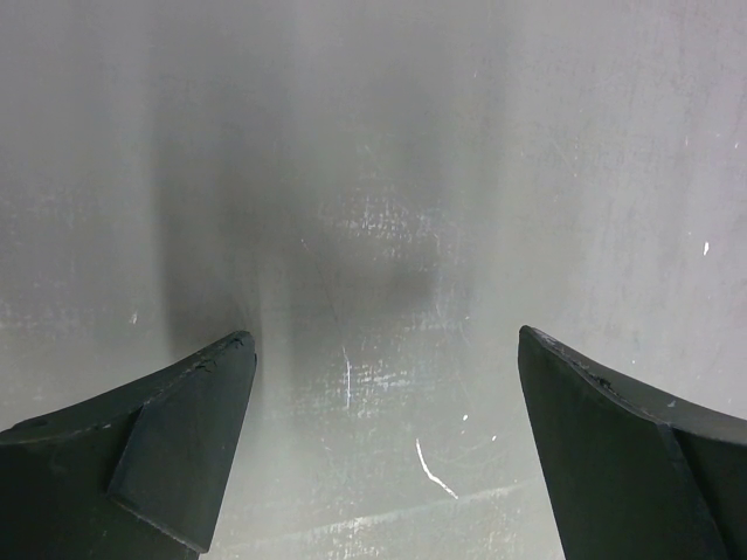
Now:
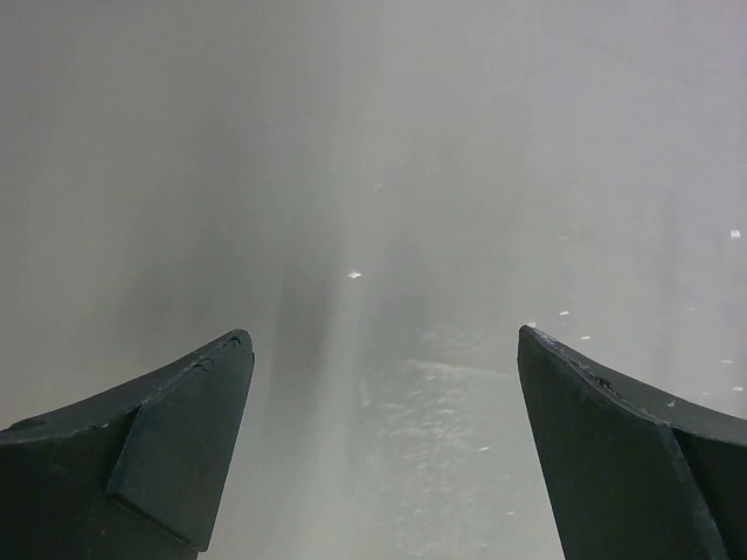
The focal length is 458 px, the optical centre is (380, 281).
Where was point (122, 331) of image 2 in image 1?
out of view
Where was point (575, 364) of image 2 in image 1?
on the gripper
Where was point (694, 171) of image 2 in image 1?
[669, 167]
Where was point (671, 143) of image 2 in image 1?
[642, 128]
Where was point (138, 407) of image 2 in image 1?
on the gripper
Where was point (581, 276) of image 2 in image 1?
[491, 363]
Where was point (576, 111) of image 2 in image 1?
[496, 101]
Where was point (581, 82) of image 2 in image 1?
[506, 42]
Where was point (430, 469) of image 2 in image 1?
out of view
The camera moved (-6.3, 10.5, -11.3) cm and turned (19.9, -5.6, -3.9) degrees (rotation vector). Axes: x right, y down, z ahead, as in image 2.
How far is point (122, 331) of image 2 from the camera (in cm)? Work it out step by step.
Same point in image 1: out of view, so can't triangulate
Depth ≈ 20.5 cm
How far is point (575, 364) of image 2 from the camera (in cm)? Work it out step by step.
Same point in image 1: it moves with the camera, so can't triangulate
Depth ≈ 10.8 cm
